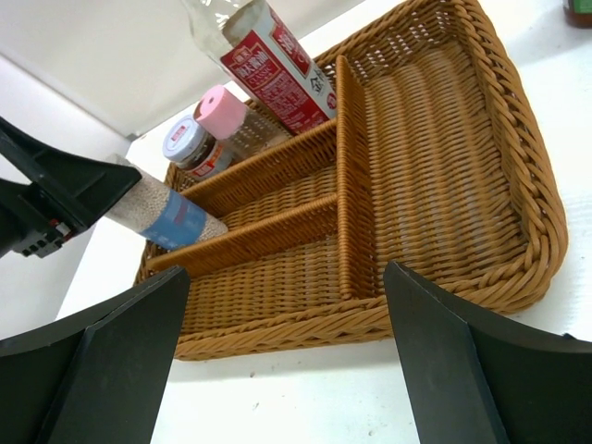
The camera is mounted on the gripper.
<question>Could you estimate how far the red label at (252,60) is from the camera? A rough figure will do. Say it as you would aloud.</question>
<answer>Twenty-eight centimetres</answer>
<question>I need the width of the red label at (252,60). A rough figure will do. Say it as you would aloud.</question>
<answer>Three centimetres</answer>
